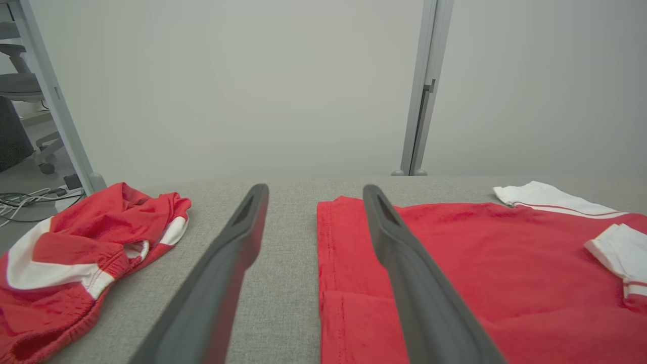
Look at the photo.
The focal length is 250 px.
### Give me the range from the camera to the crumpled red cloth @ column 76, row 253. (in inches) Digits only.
8.6

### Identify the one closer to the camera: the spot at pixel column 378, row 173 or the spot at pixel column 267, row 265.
spot at pixel column 267, row 265

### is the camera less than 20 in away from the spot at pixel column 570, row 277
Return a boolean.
True

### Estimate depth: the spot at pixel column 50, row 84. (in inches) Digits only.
25.2

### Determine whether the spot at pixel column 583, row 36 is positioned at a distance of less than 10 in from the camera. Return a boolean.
False

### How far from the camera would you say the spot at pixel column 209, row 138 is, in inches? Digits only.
28.0

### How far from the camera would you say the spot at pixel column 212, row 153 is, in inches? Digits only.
28.9

